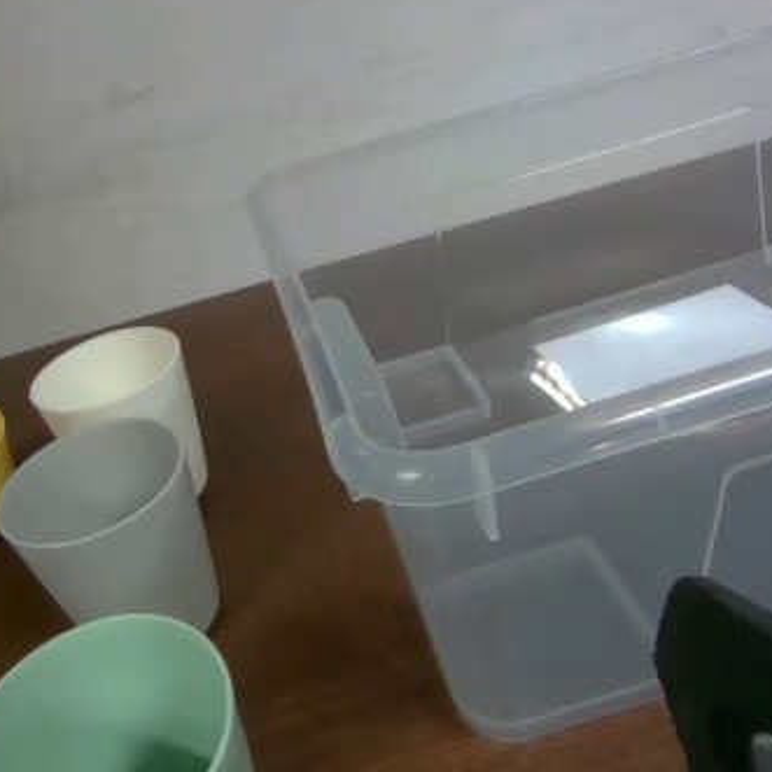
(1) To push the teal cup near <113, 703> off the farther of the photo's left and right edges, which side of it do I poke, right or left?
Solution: left
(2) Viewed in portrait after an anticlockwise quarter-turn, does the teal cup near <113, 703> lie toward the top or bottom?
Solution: bottom
